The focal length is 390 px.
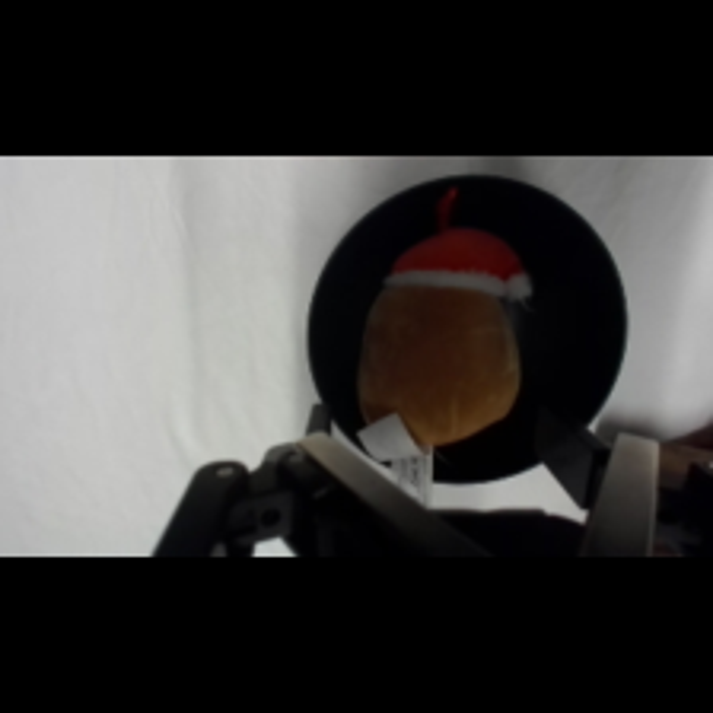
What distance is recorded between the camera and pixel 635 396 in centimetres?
27.7

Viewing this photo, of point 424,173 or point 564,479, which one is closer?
point 564,479

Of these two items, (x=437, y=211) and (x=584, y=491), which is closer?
(x=584, y=491)

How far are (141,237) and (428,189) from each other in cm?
20.5

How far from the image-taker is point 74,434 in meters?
0.310

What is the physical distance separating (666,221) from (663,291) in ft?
0.150

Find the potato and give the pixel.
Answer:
(444,364)

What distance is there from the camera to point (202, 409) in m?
0.299

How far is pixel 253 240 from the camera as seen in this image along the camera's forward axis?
10.68 inches

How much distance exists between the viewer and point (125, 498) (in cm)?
31.9

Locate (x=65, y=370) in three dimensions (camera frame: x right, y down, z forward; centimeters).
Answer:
(-22.8, 0.7, 30.0)

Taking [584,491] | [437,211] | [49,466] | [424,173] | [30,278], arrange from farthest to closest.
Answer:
[49,466]
[30,278]
[424,173]
[437,211]
[584,491]

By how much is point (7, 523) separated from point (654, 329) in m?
0.536

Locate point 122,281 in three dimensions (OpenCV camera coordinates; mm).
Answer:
(-173, -59, 283)

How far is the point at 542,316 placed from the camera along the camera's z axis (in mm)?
254

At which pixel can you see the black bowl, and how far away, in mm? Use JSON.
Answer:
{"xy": [338, 326], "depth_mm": 242}

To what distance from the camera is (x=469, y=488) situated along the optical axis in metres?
0.299

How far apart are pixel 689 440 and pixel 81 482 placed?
0.474m

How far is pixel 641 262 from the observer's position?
0.850ft
